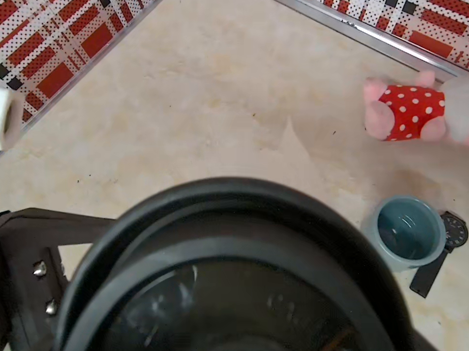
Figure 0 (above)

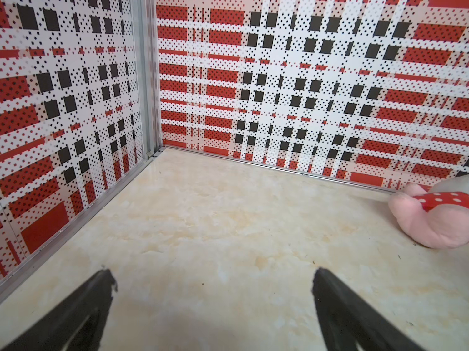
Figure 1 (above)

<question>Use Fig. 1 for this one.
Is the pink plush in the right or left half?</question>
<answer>right</answer>
